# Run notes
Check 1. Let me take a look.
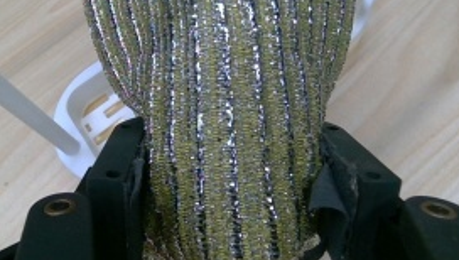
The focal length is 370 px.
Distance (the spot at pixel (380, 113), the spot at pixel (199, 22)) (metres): 0.128
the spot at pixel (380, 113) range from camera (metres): 0.178
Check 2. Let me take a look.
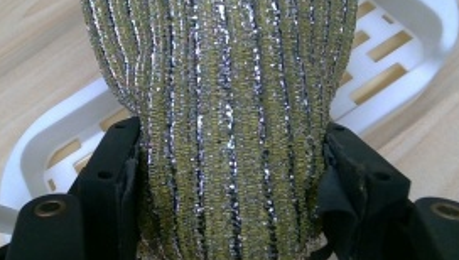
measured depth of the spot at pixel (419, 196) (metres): 0.132
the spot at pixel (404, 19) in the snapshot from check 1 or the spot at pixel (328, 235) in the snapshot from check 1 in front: spot at pixel (328, 235) in the snapshot from check 1
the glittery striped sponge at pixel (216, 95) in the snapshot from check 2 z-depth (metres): 0.077
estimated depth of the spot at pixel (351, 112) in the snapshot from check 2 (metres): 0.129
